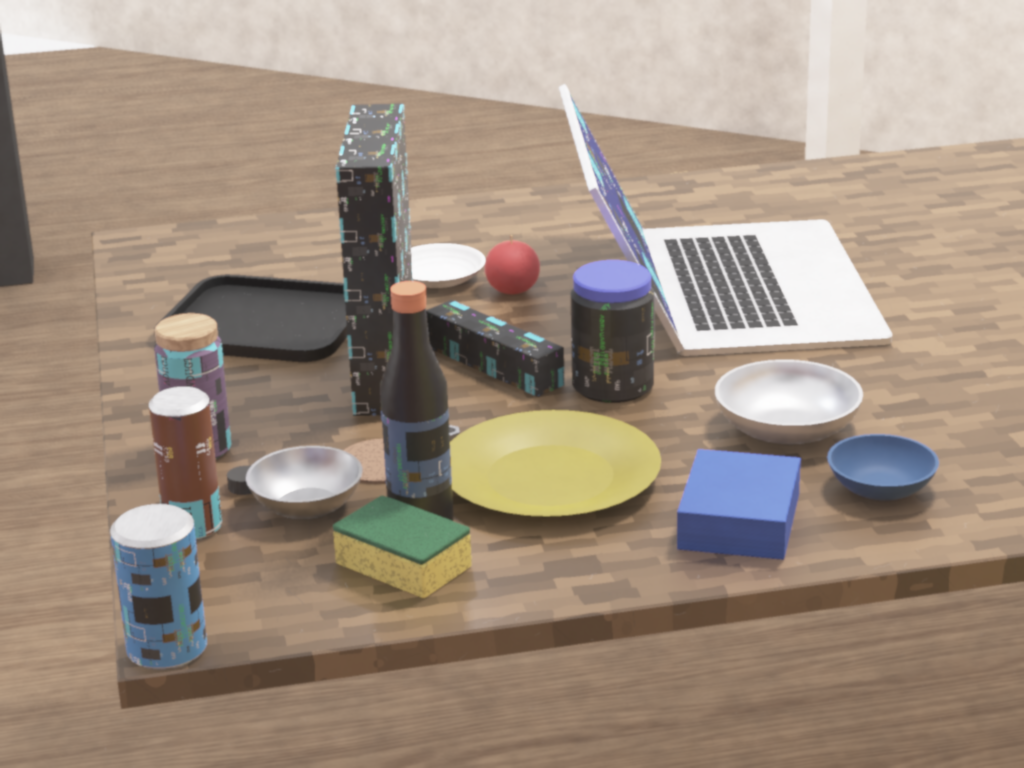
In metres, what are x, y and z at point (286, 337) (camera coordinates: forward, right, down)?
(2.216, -0.247, -0.051)

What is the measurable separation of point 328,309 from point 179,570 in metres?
0.710

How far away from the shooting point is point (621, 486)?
74.01 inches

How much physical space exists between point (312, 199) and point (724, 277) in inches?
110.51

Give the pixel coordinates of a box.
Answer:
(739, 504)

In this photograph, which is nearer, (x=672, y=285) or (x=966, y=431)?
(x=966, y=431)

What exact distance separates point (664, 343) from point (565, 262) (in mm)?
253

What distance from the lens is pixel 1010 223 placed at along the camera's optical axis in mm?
2460

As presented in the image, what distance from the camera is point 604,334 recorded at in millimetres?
2017

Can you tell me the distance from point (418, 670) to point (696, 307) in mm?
1108

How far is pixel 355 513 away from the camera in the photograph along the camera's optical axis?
1789mm

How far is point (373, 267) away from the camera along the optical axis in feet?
6.477

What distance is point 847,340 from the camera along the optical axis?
2.152 metres

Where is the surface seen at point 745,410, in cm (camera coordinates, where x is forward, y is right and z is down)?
(201.6, 23.3, 2.6)

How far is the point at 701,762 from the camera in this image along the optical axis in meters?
2.911

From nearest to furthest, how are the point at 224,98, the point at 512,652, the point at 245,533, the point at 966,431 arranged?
the point at 512,652
the point at 245,533
the point at 966,431
the point at 224,98

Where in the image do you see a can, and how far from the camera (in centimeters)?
[159,586], 160.9 centimeters

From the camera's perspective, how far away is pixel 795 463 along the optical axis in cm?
184.9

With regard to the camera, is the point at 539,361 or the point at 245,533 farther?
the point at 539,361
